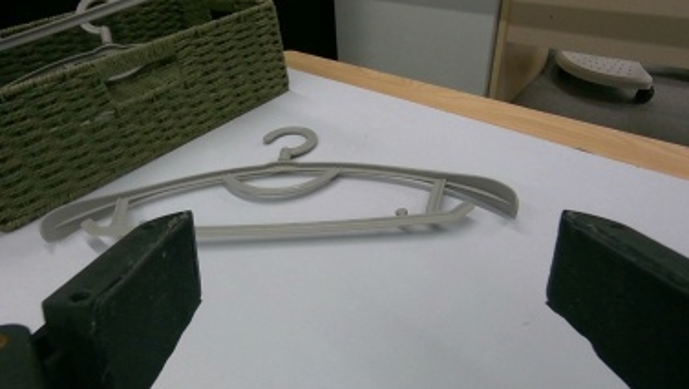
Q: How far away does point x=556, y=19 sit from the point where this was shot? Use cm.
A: 129.4 cm
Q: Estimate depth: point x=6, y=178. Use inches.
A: 14.2 in
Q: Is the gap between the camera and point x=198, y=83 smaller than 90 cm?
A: Yes
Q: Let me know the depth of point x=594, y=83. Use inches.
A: 69.3 in
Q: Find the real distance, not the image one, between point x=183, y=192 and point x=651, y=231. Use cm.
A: 41.5 cm
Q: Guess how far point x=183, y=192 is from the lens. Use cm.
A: 40.4 cm
